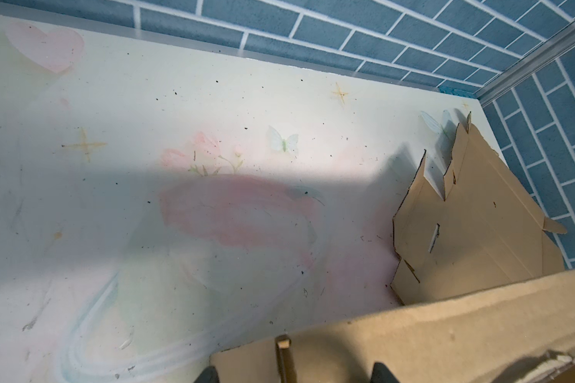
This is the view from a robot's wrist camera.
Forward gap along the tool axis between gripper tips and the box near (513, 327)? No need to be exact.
About 4 centimeters.
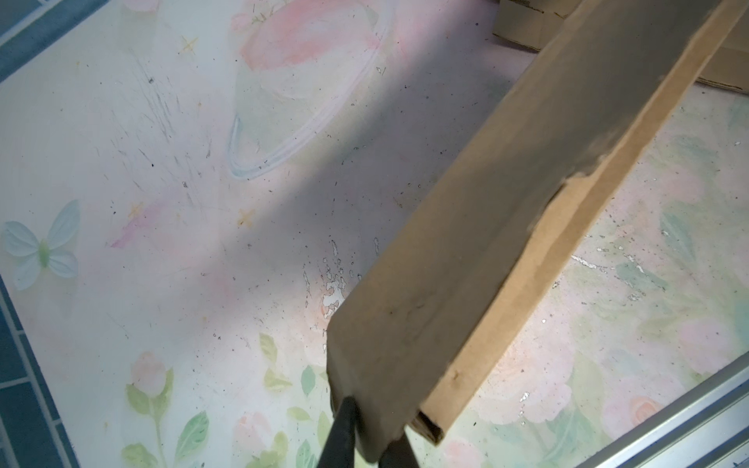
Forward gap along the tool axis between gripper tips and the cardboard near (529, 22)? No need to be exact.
About 29 centimeters.
